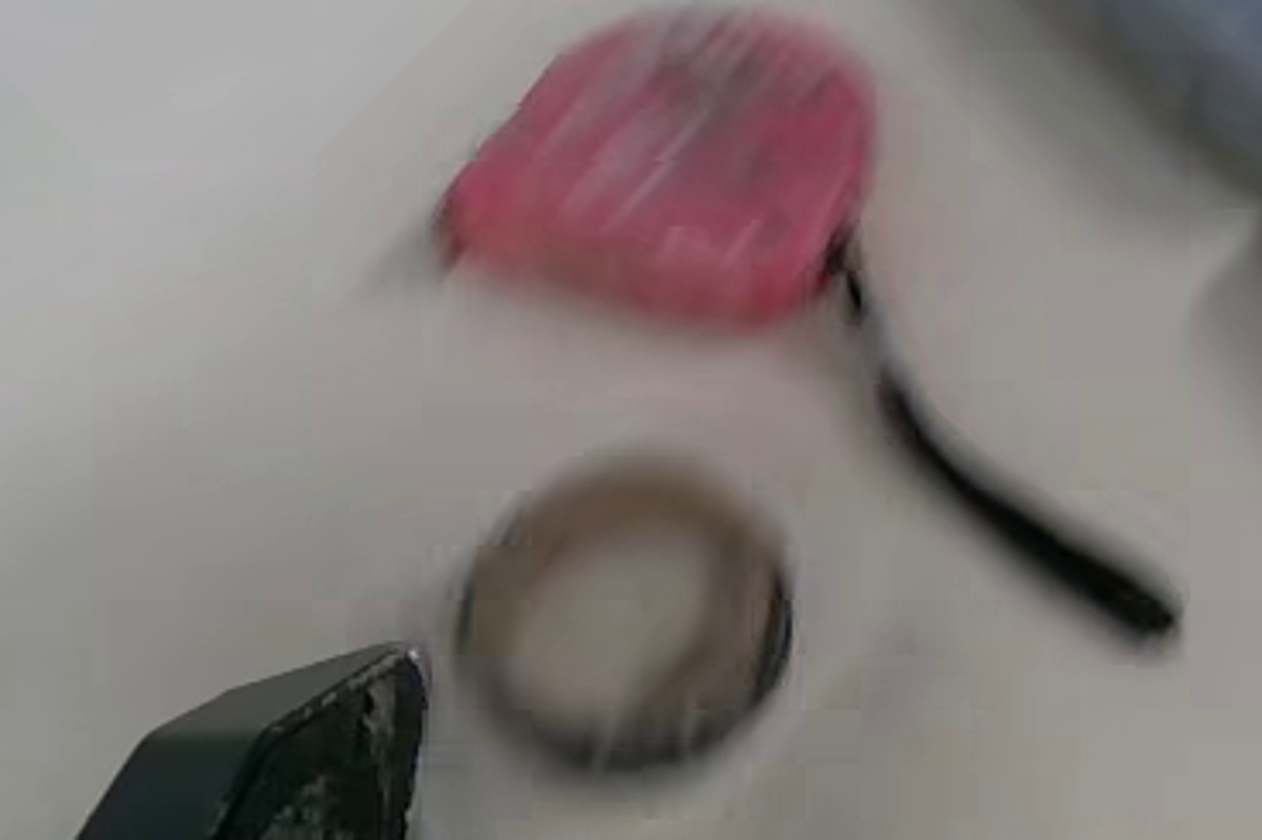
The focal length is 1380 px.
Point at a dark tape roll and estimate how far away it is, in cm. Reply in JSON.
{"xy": [725, 673], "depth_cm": 15.6}
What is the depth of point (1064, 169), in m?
0.20
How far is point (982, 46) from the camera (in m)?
0.22
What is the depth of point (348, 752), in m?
0.09
